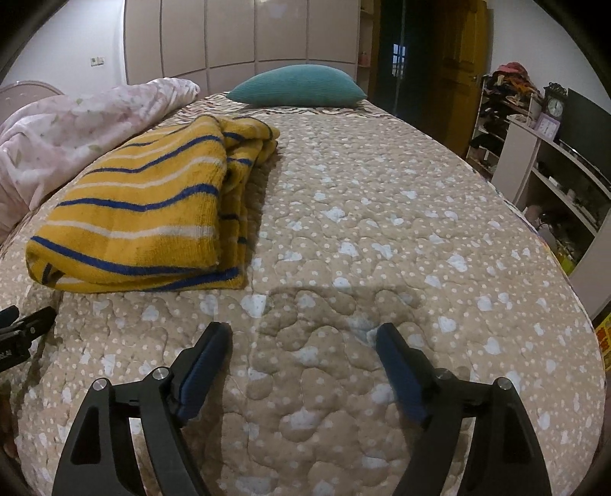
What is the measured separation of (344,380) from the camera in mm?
101

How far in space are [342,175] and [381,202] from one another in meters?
0.058

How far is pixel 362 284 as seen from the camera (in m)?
0.138

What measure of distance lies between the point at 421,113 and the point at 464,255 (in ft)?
10.729

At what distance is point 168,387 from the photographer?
6.4 cm

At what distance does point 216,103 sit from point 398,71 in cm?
252.7

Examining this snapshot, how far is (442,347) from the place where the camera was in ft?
0.350

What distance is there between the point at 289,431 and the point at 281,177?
0.722ft

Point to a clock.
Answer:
[554, 111]

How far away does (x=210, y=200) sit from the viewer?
0.387ft

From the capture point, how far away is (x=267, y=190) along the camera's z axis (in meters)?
0.215

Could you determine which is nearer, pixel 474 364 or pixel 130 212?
pixel 474 364

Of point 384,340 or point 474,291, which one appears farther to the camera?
point 474,291

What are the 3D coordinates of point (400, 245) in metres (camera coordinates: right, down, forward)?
(0.074, -0.012, 0.163)

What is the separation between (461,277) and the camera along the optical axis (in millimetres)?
141

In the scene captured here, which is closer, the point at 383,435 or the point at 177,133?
the point at 383,435

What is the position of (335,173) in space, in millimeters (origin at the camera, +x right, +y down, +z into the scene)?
(38, -96, 242)

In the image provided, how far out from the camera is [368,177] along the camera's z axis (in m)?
0.236
